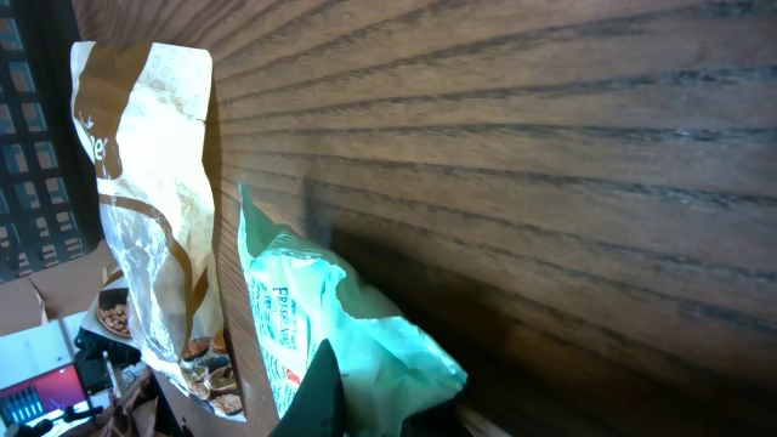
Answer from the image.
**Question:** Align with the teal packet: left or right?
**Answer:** left

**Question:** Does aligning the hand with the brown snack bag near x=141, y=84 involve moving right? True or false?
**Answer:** false

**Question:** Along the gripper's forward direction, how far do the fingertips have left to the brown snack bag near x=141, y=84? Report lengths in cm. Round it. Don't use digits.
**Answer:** eleven centimetres

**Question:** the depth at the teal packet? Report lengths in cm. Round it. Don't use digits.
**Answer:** nine centimetres

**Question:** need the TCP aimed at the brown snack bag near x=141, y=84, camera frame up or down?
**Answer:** up

